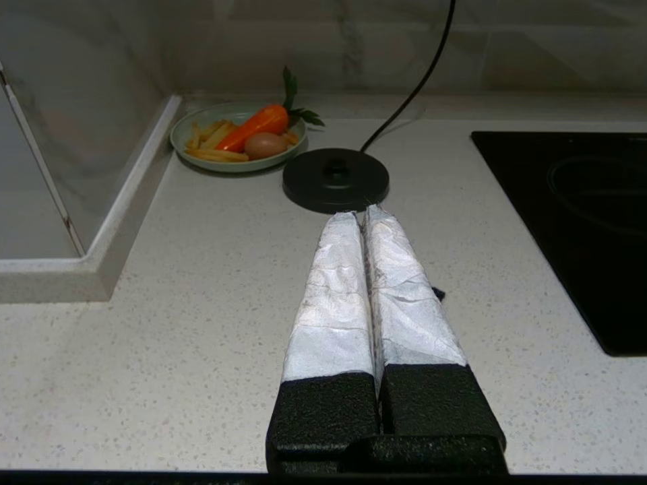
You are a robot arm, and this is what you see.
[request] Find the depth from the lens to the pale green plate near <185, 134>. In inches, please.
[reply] 26.5 inches
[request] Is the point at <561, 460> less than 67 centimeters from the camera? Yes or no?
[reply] Yes
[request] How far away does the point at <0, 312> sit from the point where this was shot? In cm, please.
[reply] 41.5 centimeters
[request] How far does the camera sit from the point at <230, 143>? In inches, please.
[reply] 24.5 inches
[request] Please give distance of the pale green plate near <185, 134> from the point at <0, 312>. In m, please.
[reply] 0.361 meters
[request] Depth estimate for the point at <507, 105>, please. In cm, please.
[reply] 75.6 centimeters
